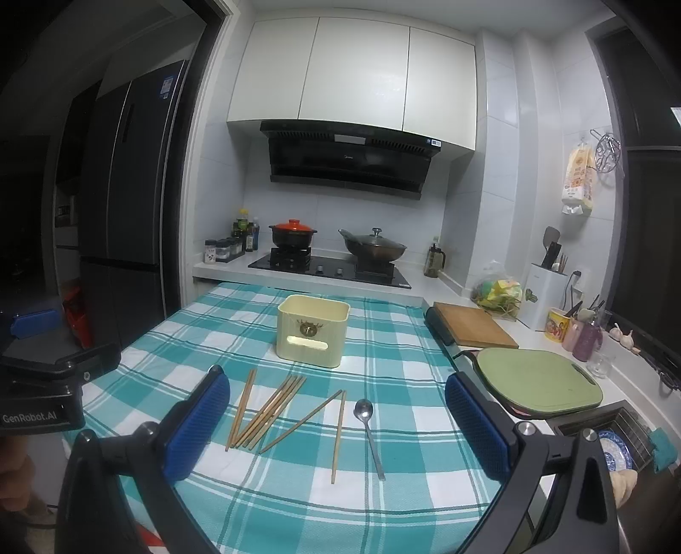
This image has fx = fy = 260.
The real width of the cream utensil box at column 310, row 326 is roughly 15.8 cm.
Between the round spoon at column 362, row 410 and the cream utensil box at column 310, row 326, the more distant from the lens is the cream utensil box.
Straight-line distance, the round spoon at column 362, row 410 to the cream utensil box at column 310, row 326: 21.6 cm.
